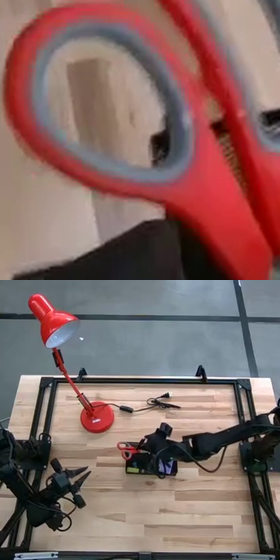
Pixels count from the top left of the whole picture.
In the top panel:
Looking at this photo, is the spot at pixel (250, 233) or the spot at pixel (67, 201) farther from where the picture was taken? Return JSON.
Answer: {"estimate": "spot at pixel (67, 201)"}
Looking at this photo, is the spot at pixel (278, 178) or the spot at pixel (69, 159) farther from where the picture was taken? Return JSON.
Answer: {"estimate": "spot at pixel (278, 178)"}
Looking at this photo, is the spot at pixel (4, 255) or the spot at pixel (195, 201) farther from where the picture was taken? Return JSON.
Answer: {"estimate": "spot at pixel (4, 255)"}
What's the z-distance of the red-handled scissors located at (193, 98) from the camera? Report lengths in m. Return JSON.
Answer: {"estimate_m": 0.150}
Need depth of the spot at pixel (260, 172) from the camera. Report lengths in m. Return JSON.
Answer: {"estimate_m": 0.158}
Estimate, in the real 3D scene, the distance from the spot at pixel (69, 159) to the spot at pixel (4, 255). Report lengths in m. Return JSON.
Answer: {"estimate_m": 0.141}
